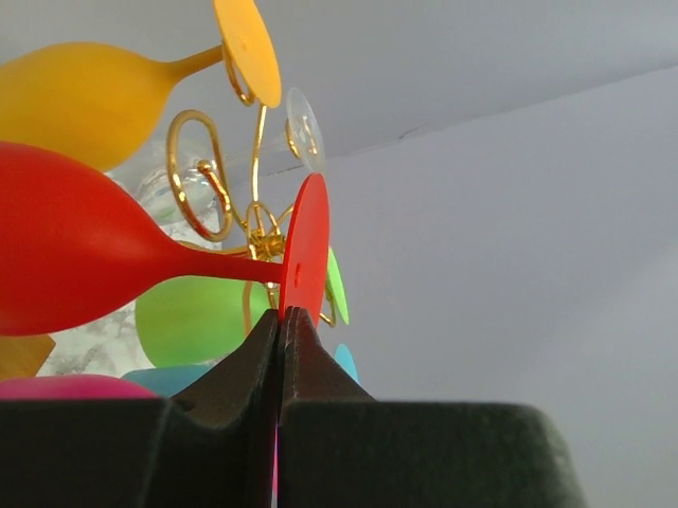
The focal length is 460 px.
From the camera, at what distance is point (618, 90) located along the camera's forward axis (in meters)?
0.804

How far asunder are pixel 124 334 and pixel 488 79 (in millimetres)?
657

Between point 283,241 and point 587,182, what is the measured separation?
69.9 centimetres

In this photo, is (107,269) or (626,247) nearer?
(107,269)

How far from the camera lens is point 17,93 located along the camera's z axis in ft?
0.798

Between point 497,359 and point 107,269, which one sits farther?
point 497,359

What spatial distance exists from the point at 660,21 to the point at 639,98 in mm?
161

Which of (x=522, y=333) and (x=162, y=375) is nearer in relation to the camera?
(x=162, y=375)

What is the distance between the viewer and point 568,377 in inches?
30.42

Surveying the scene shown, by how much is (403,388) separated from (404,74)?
0.535 metres

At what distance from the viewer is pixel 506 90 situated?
0.778 meters

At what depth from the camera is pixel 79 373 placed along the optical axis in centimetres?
50.3

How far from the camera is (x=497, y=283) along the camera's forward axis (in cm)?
82.1

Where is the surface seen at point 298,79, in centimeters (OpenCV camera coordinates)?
(-5.7, -24.1, 63.3)

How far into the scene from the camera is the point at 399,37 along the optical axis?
581 millimetres

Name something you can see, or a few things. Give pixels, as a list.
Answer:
- red glass [21, 249]

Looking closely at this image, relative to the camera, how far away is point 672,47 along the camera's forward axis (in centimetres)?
72.8

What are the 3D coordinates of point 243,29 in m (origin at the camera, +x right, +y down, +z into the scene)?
(-0.051, -0.120, 0.242)
